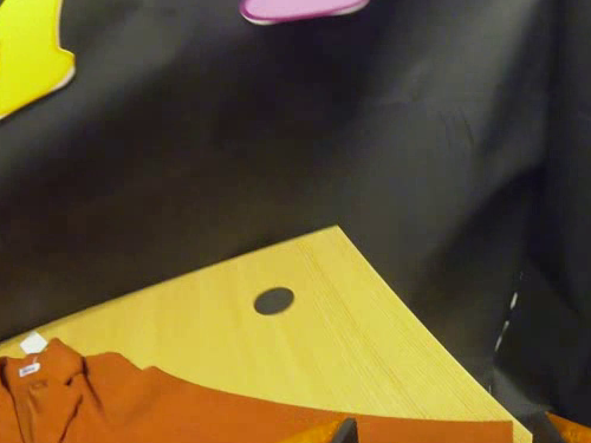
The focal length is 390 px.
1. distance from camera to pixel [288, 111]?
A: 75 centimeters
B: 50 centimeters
B
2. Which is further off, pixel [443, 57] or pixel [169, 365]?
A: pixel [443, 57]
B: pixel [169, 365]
A
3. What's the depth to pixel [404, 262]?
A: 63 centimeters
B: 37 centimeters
A
